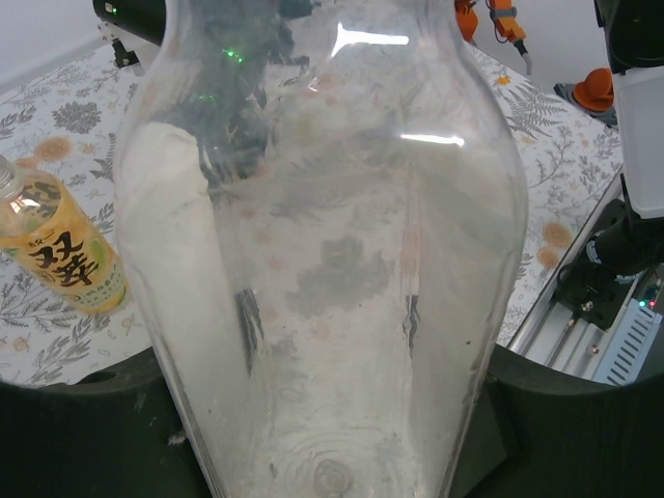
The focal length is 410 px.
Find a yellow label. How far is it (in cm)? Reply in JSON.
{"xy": [67, 254], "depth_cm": 31.5}
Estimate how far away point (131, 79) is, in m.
0.584
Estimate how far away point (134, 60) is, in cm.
39.4
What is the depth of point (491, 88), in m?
0.651
